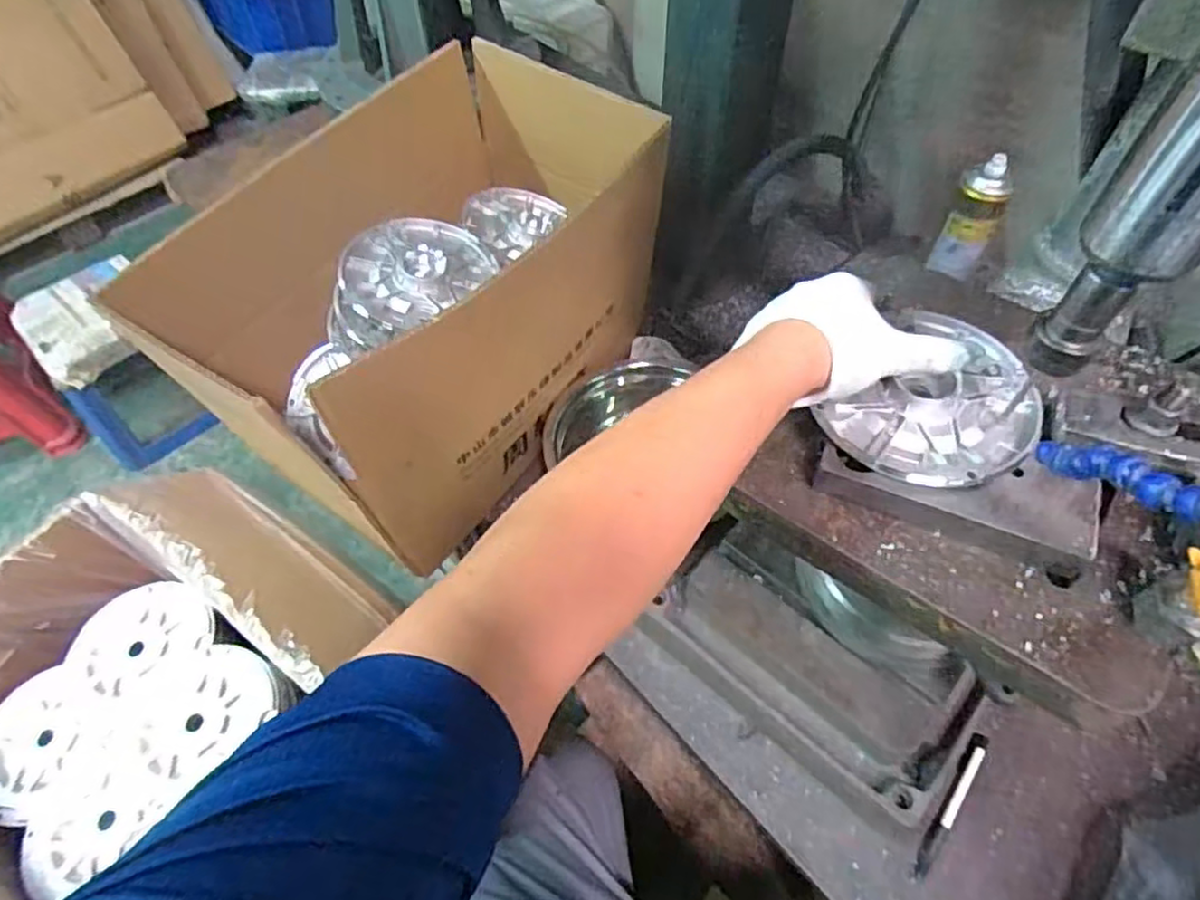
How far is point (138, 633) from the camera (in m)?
0.67
